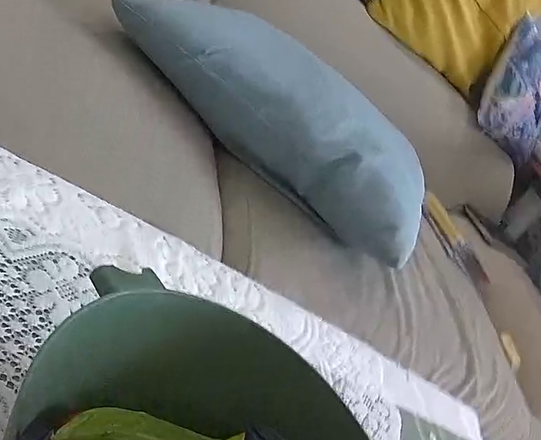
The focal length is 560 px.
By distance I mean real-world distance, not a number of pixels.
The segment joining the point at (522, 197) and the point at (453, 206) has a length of 1 foot.
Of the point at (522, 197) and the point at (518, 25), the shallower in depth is the point at (518, 25).
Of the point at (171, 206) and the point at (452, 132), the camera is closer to the point at (171, 206).
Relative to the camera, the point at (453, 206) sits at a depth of 5 feet.
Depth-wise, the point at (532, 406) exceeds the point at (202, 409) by 2 feet.
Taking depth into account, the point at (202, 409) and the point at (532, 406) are 3 feet apart.
